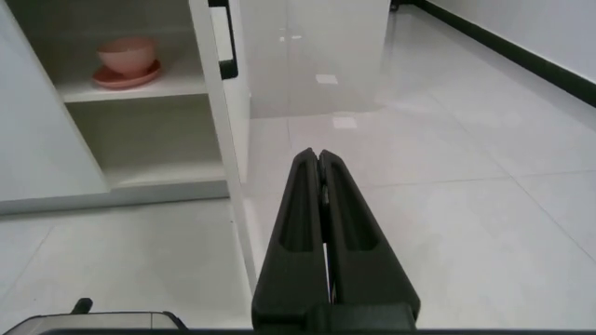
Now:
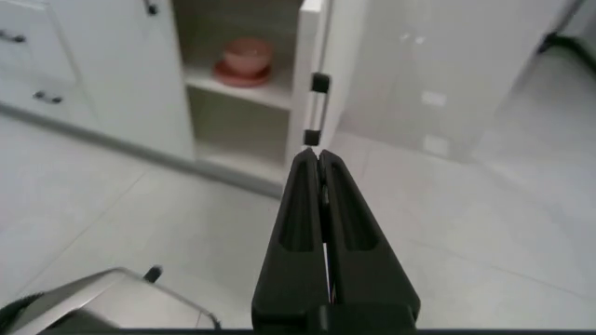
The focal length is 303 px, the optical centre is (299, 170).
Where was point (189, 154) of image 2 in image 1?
[100, 187]
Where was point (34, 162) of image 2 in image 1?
out of view
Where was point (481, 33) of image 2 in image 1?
out of view
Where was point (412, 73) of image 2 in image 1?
[300, 42]
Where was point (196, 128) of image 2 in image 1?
[97, 159]
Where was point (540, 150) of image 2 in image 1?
[425, 82]
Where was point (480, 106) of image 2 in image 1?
[368, 55]
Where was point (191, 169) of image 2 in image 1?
[107, 205]
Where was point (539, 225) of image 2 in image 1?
[448, 138]
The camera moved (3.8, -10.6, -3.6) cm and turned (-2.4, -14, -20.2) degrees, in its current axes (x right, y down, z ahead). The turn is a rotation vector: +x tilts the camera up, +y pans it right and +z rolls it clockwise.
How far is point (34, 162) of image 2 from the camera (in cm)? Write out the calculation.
Match in image 1: out of view, so can't triangulate
Depth ≈ 113.0 cm
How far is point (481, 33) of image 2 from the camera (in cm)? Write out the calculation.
Match in image 1: out of view, so can't triangulate
Depth ≈ 102.5 cm
